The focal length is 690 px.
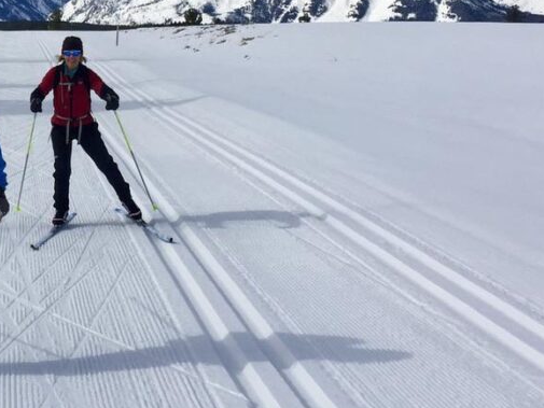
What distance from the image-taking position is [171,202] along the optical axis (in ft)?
27.3

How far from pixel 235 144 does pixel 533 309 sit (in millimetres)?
7017

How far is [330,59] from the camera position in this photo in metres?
25.6

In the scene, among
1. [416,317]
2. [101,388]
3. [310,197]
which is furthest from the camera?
[310,197]

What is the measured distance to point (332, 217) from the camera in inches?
316

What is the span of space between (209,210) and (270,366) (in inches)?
146

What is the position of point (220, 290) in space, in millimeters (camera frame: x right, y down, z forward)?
(-442, 722, 5826)

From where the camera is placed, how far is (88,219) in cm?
754

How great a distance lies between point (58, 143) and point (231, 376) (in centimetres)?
384

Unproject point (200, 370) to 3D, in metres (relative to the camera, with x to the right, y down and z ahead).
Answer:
(-0.47, 1.08, 4.51)

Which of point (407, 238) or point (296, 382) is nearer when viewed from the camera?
point (296, 382)

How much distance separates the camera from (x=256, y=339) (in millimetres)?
4980

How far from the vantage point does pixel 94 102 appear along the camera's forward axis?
17045mm

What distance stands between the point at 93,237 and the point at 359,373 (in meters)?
3.40

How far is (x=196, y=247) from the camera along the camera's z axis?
6824mm

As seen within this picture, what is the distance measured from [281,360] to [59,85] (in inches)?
158

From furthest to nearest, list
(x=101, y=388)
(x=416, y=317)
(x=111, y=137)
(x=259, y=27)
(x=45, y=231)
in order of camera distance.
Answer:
(x=259, y=27), (x=111, y=137), (x=45, y=231), (x=416, y=317), (x=101, y=388)

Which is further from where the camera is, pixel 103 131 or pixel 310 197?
pixel 103 131

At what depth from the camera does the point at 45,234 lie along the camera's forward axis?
6.93 m

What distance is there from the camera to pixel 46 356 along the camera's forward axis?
4.54 meters

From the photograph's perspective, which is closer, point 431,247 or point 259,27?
point 431,247

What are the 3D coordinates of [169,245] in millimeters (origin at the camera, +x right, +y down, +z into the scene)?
(-1023, 419, 6826)

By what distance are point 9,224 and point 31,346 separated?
2.91 metres
